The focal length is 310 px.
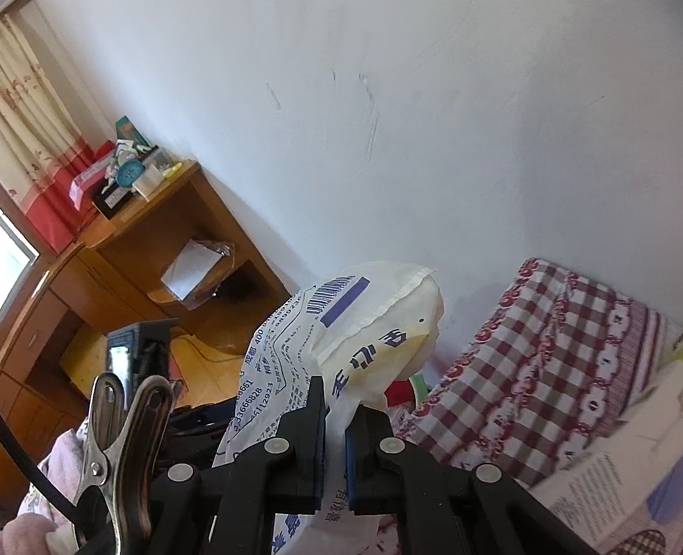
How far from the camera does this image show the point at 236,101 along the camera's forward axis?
405mm

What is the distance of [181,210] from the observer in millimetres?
1117

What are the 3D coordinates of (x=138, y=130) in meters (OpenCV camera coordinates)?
(-0.794, -0.607, 0.941)

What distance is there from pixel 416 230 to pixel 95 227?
1274 millimetres

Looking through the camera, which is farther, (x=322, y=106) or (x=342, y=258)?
(x=342, y=258)

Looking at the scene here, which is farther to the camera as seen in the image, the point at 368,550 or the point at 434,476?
the point at 368,550

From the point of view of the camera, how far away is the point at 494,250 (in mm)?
295

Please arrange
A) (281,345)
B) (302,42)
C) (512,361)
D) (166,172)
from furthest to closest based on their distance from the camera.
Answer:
(166,172), (302,42), (512,361), (281,345)

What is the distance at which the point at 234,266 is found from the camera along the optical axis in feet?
3.18

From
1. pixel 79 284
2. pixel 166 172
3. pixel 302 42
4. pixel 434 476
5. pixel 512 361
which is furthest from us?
pixel 79 284

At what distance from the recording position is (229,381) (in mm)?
1250

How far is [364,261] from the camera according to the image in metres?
0.53

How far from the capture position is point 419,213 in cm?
34.2

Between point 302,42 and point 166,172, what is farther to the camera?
point 166,172

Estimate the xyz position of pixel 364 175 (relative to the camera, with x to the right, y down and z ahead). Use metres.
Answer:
(0.027, -0.123, 0.359)

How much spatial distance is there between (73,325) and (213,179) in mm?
1576

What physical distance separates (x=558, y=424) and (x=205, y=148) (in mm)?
781

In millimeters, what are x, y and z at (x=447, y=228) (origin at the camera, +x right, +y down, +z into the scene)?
(116, -55, 325)

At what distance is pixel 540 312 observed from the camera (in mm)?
217

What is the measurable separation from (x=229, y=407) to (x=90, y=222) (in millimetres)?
1534

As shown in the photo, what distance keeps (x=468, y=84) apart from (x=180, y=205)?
1181 mm

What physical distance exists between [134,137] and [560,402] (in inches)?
55.52

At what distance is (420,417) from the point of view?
205 millimetres
